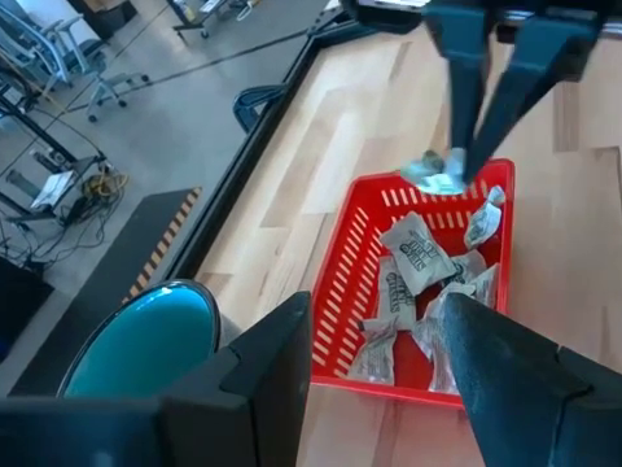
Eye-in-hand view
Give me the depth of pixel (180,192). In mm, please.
2405

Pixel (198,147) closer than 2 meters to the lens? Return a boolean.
False

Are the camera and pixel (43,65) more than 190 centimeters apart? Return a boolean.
True

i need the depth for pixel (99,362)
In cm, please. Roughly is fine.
26

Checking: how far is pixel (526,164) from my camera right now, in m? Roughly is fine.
0.31

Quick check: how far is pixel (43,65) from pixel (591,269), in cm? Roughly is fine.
451

